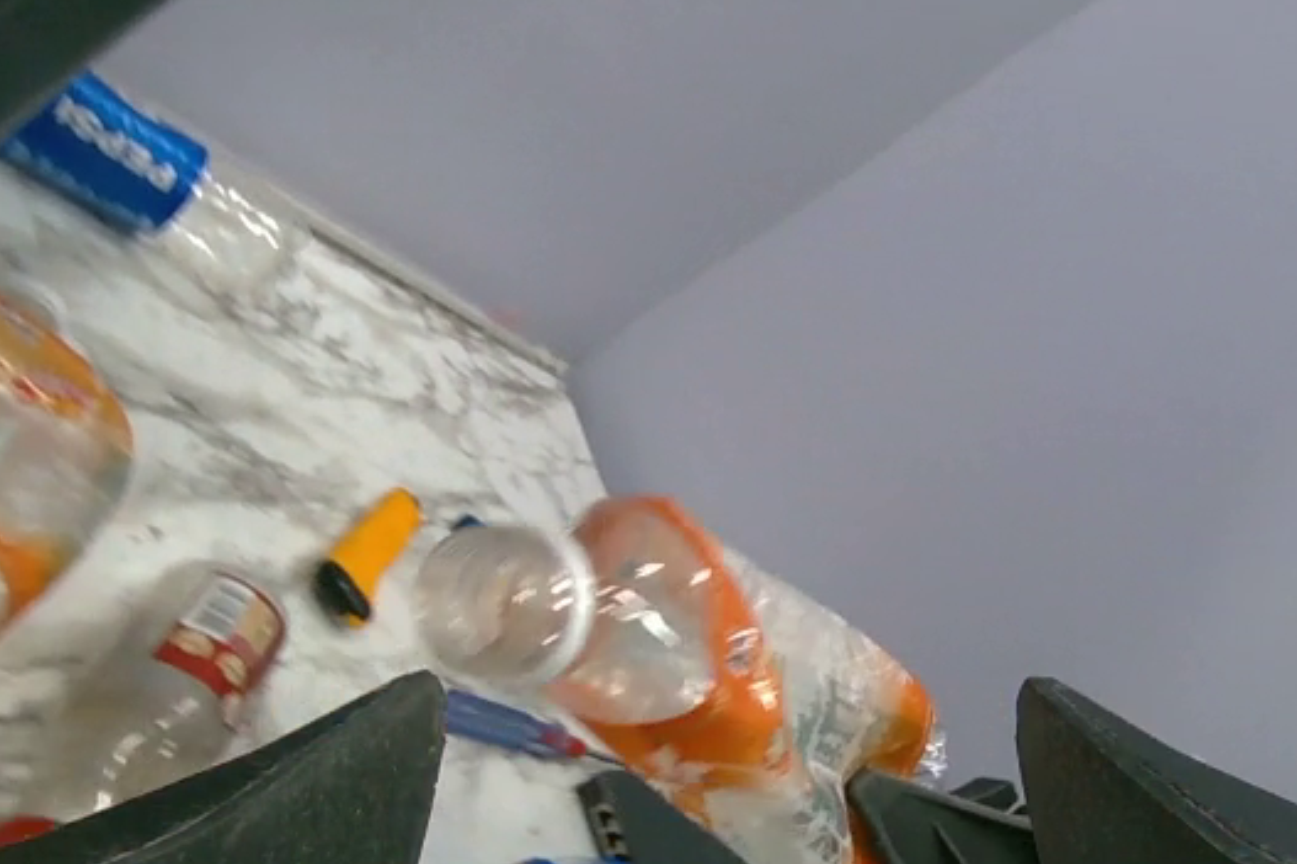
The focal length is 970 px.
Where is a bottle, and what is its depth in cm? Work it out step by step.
Position in the image: (148, 178)
Edges: (124, 233), (186, 135)
Apparent size = sqrt((186 - 124)^2 + (233 - 135)^2) = 116 px
Physical size ≈ 6.2 cm
Distance from the camera = focal length * physical size / apparent size = 970 * 6.2 / 116 = 51.8 cm
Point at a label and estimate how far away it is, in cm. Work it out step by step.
Position in the image: (99, 148)
Edges: (75, 201), (134, 108)
Apparent size = sqrt((134 - 75)^2 + (201 - 108)^2) = 110 px
Physical size ≈ 5.7 cm
Distance from the camera = focal length * physical size / apparent size = 970 * 5.7 / 110 = 50.3 cm
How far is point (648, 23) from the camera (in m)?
0.684
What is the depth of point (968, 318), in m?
0.822
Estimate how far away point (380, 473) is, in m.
0.617
